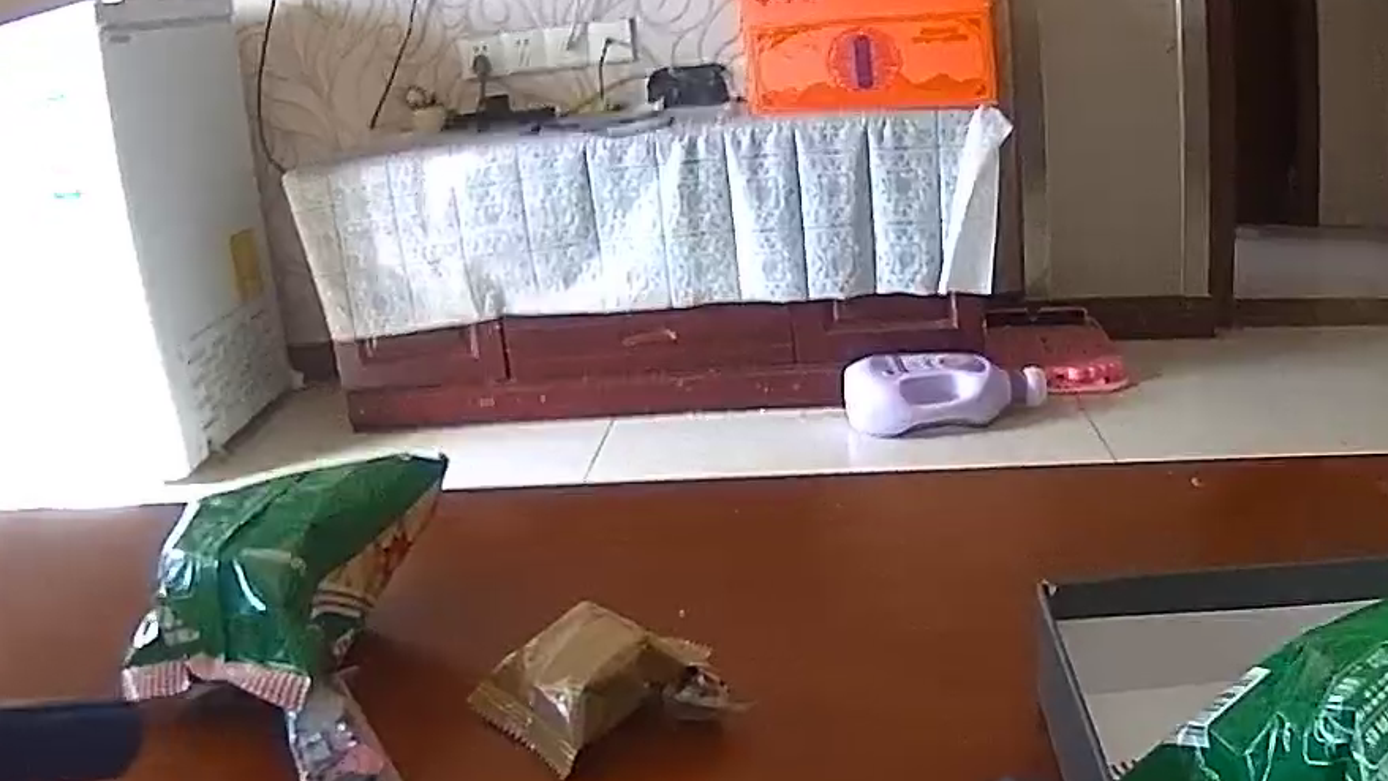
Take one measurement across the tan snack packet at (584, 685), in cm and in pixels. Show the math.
Physical size: about 7.7 cm
Edge pixels: (489, 722), (694, 644)
Size in the image = sqrt((694 - 489)^2 + (722 - 644)^2) = 219 px
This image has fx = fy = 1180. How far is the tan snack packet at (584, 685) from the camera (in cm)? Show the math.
Distance = focal length * physical size / size in the image = 1180 * 7.7 / 219 = 41.5 cm
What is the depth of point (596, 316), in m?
2.060
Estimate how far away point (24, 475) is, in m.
2.073
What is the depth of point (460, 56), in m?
2.294
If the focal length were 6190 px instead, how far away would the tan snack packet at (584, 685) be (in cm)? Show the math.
Distance = focal length * physical size / size in the image = 6190 * 7.7 / 219 = 217.6 cm
